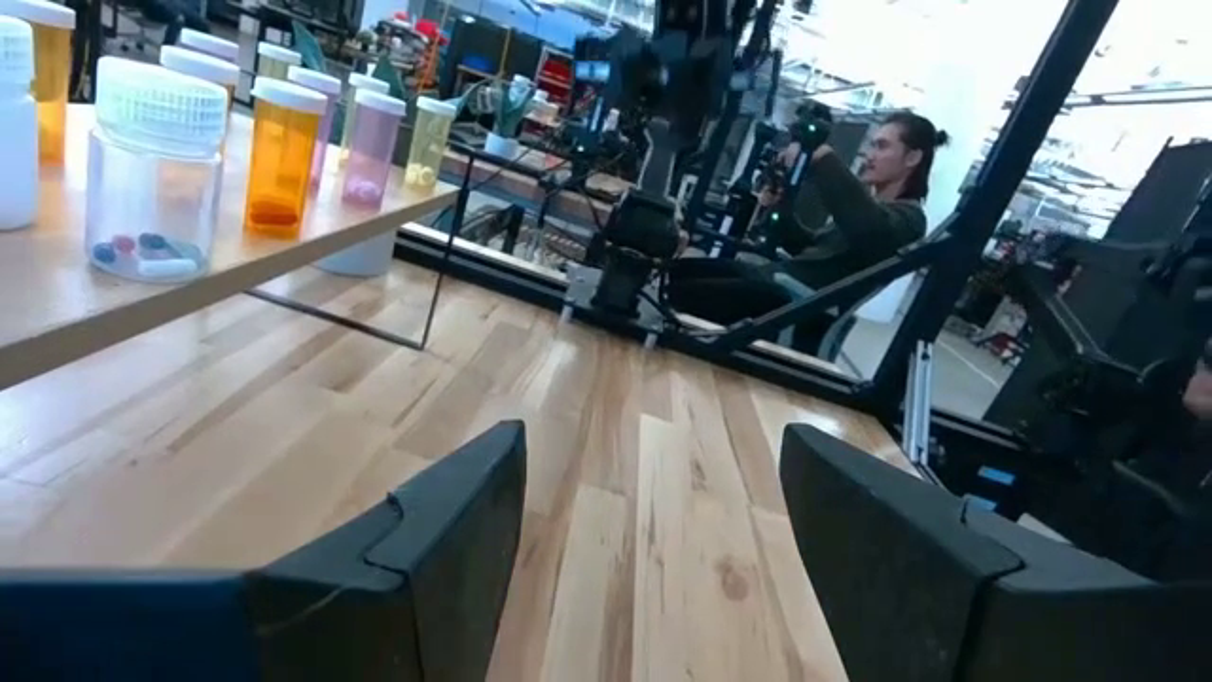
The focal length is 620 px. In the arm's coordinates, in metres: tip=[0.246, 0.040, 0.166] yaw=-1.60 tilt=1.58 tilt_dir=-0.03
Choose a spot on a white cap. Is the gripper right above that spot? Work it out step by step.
White cap: pixel (275, 91)
Spot straight below the gripper: below the image
Offset right in the image ≈ -0.157 m
Offset up in the image ≈ 0.161 m
Image right, in the arm's axes = (cos(yaw), sin(yaw)) = (cos(-1.60), sin(-1.60)) = (-0.029, -1.000)
Image up, in the arm's axes = (-sin(yaw), cos(yaw)) = (1.000, -0.029)
Move = offset right × image right + offset up × image up = -0.157 × (-0.029, -1.000) + 0.161 × (1.000, -0.029) = (0.166, 0.152) m
New position = tip + move = (0.246, 0.040) + (0.166, 0.152) = (0.412, 0.192) m
Length of the move = √(0.166² + 0.152²) = 0.225 m
Lined up (within 0.02 m)? 0.225 ≥ 0.02, so no
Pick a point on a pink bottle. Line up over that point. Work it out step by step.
Pink bottle: pixel (375, 107)
Spot straight below the gripper: below the image
Offset right in the image ≈ -0.157 m
Offset up in the image ≈ 0.271 m
Image right, in the arm's axes = (cos(yaw), sin(yaw)) = (cos(-1.60), sin(-1.60)) = (-0.029, -1.000)
Image up, in the arm's axes = (-sin(yaw), cos(yaw)) = (1.000, -0.029)
Move = offset right × image right + offset up × image up = -0.157 × (-0.029, -1.000) + 0.271 × (1.000, -0.029) = (0.276, 0.149) m
New position = tip + move = (0.246, 0.040) + (0.276, 0.149) = (0.522, 0.189) m
Length of the move = √(0.276² + 0.149²) = 0.314 m
Lined up before moving (within 0.02 m)? 0.314 ≥ 0.02, so no
